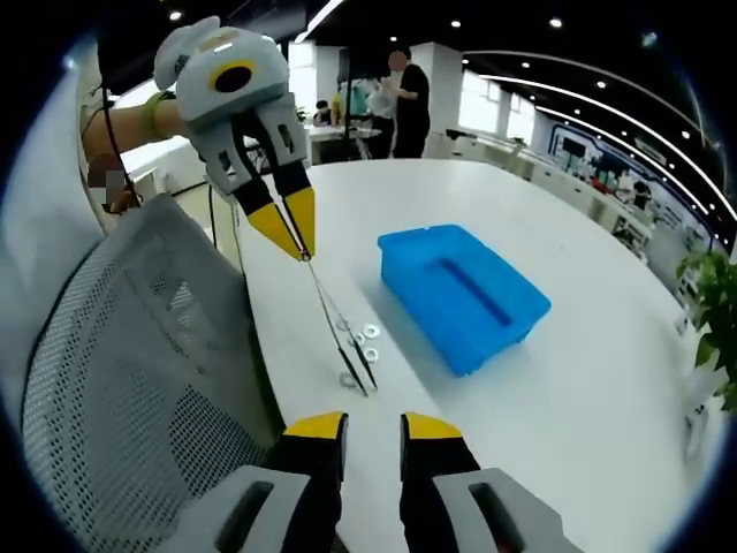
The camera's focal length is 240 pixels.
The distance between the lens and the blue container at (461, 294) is 276 mm.
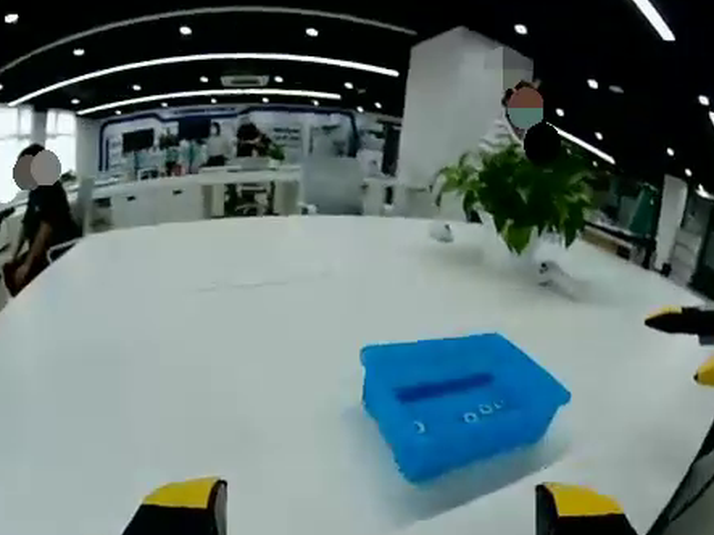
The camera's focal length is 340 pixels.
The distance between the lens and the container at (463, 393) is 321 mm.
